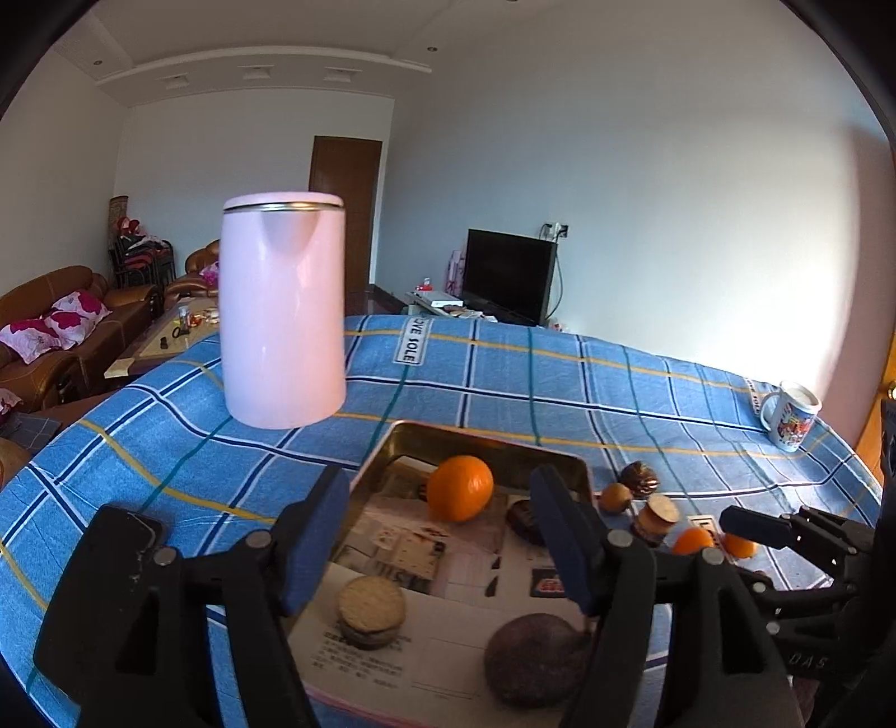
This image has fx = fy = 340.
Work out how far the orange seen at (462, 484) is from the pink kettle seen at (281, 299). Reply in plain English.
It's about 20.6 cm.
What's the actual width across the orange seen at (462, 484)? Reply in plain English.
I'd estimate 4.5 cm.
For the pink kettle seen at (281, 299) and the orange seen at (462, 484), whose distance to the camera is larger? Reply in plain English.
Probably the pink kettle.
